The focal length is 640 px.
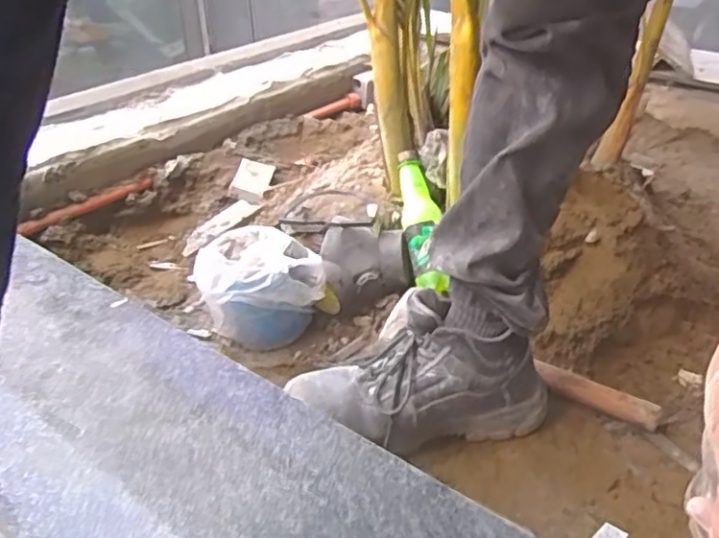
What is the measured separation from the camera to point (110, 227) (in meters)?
1.134

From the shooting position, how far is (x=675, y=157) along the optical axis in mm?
1287

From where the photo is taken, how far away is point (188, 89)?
1.382 m

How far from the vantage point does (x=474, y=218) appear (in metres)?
0.593

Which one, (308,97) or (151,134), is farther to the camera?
(308,97)

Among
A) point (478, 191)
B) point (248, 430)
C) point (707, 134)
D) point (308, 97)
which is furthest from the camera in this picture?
point (308, 97)

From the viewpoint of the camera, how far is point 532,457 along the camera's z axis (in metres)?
0.675

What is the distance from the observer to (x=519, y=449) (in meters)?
0.685

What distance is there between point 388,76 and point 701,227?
0.617 metres

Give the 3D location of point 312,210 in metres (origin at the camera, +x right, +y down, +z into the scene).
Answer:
(-0.070, -0.089, 0.966)

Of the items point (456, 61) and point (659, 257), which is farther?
point (659, 257)

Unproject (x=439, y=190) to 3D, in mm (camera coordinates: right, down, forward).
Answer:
(112, -111, 890)

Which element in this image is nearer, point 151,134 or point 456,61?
point 456,61

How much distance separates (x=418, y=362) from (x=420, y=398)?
3.7 cm

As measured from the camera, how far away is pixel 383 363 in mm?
674

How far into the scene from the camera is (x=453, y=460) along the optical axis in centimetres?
66.8

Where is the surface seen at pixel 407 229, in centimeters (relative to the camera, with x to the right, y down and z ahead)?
(6.5, -5.3, 85.1)

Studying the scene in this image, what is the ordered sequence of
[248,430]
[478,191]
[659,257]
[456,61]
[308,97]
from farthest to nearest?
[308,97], [659,257], [456,61], [478,191], [248,430]

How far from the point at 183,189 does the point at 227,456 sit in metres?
0.800

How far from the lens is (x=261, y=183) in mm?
1207

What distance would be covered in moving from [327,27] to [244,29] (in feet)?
3.434

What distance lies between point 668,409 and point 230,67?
1.152 metres

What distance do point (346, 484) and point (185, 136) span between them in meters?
0.924
